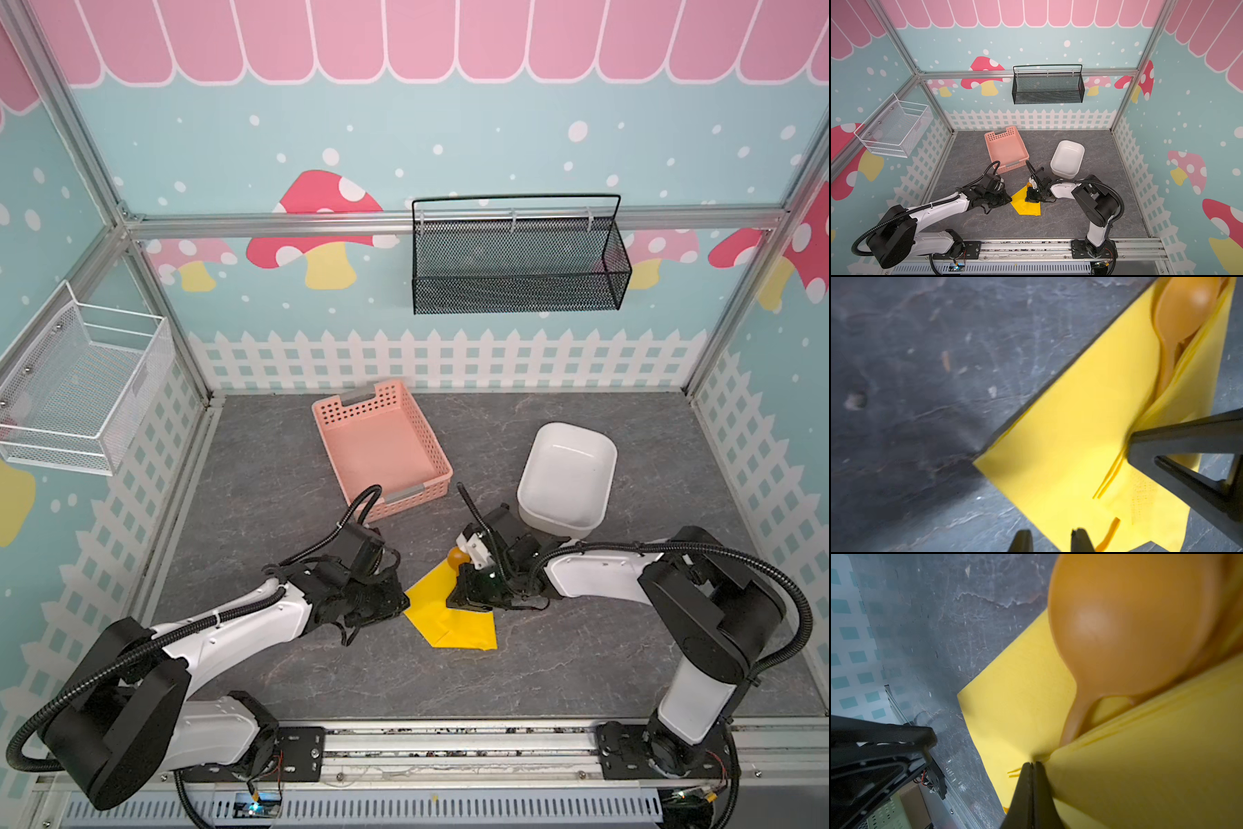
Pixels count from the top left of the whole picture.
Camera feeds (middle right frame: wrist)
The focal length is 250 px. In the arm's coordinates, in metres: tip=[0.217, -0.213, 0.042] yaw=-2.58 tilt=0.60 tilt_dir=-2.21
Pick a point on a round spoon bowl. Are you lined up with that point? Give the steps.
Round spoon bowl: at (1189, 295)
Where the gripper would land if lowered straight down: (1010, 497)
Error right in the image ≈ 0.107 m
Error up in the image ≈ 0.090 m
Image right, in the arm's axes = (cos(yaw), sin(yaw)) = (cos(-2.58), sin(-2.58)) = (-0.846, -0.533)
Image up, in the arm's axes = (-sin(yaw), cos(yaw)) = (0.533, -0.846)
Move = error right × image right + error up × image up = 0.107 × (-0.846, -0.533) + 0.090 × (0.533, -0.846) = (-0.043, -0.133) m
Target = tip + move = (0.217, -0.213) + (-0.043, -0.133) = (0.174, -0.346) m
Length of the move = √((-0.043)² + (-0.133)²) = 0.140 m
Lined up (within 0.02 m)? 0.140 ≥ 0.02, so no
